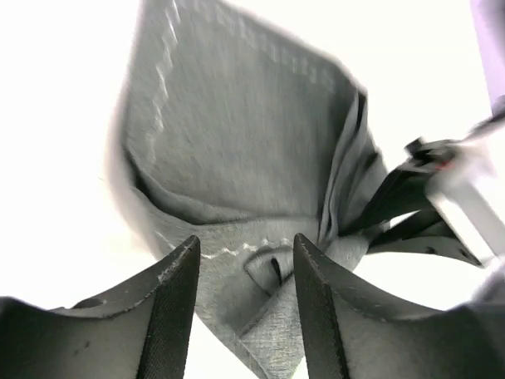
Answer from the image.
Q: How far to go forward till I'm level with the dark grey square cloth napkin near (251,153)? (Unit: cm)
A: about 10.4 centimeters
Q: Relative to my fingertips, how far to the side is the dark grey square cloth napkin near (251,153)? (Unit: cm)
A: right: 0.5 centimeters
